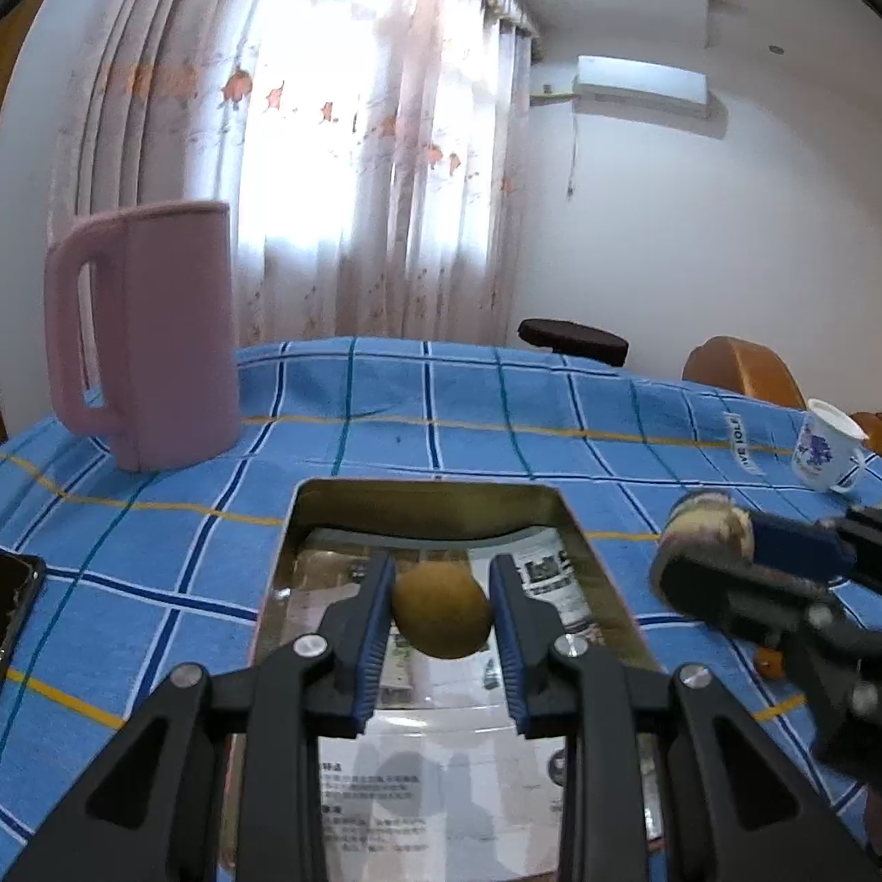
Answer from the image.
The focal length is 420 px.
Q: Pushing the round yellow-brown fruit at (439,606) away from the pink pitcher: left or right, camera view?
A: Right
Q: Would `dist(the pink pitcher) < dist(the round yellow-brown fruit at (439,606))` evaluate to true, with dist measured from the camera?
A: No
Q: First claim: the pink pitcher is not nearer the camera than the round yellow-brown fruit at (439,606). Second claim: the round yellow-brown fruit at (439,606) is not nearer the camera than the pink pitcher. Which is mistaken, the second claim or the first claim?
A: The second claim
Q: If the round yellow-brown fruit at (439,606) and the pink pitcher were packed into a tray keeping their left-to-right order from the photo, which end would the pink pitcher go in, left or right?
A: Left
